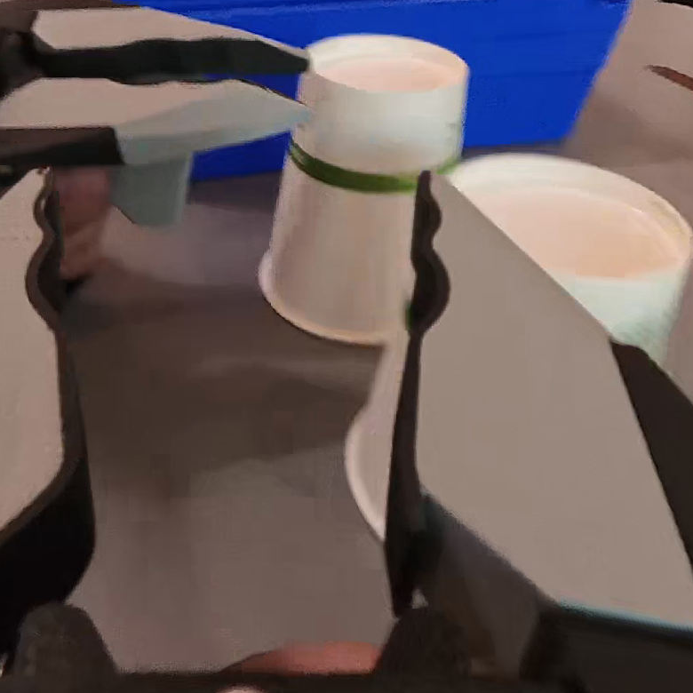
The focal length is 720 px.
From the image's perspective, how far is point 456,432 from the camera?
0.083 m

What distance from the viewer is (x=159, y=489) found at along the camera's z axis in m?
0.247

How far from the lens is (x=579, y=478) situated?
80 mm

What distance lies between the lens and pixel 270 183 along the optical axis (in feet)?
1.338

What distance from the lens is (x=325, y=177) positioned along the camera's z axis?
27.4 centimetres

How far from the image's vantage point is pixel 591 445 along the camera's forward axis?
0.084 m

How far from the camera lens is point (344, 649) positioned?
0.217 metres

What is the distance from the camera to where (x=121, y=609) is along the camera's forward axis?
0.216 metres
